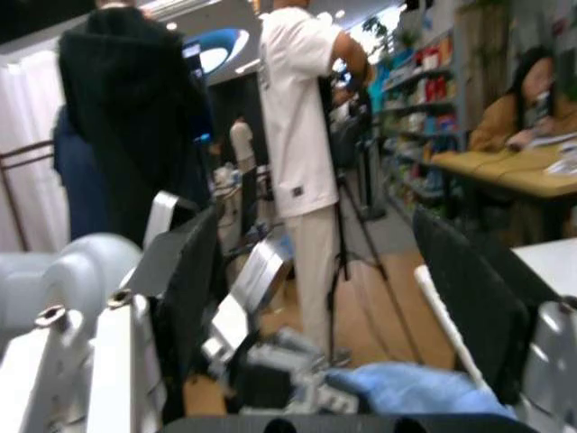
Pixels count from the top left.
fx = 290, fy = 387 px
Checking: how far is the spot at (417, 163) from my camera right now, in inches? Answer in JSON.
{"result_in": 127.1}
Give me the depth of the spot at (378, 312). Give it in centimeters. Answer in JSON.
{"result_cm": 212.7}
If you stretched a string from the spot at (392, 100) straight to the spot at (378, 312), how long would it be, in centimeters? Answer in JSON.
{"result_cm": 265.9}
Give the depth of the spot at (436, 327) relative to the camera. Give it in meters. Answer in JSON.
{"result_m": 1.851}
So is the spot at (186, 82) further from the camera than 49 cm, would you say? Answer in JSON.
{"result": true}
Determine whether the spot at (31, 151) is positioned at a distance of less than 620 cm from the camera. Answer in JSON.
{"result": true}
